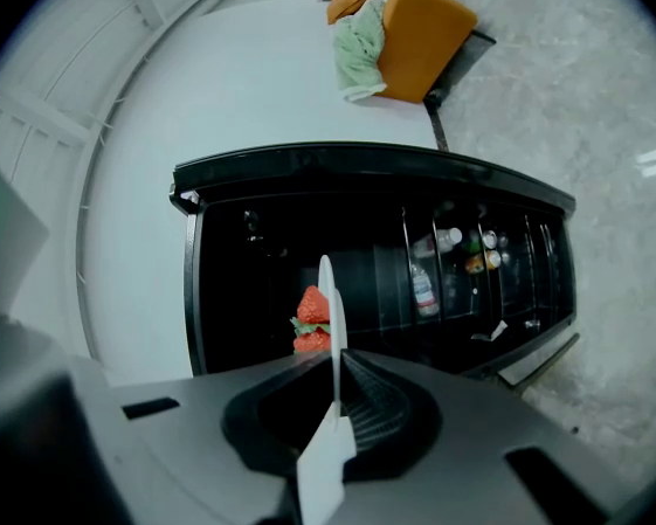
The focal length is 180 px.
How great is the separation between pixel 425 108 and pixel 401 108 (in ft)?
0.647

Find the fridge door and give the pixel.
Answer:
[490, 276]

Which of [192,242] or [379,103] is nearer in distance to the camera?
[192,242]

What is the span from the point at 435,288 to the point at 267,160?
572 millimetres

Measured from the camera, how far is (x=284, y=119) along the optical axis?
30.83 inches

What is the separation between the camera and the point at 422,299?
510 mm

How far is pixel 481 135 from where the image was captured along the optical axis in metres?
0.602

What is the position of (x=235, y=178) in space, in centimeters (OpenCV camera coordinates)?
(-13.1, -11.8, 22.2)

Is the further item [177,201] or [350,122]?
[350,122]

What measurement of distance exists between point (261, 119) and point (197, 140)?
386 mm

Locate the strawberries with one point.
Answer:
(312,313)

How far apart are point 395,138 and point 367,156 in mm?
875

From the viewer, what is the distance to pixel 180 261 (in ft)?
2.498

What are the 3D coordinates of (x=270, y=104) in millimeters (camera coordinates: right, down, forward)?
(-336, -883, 779)

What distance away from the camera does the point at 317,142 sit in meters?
0.214

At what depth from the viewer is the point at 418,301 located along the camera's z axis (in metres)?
0.521

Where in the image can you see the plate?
[328,292]

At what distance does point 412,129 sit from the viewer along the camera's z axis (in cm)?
83.2

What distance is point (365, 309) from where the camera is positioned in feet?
1.754

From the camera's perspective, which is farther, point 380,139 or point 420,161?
point 380,139
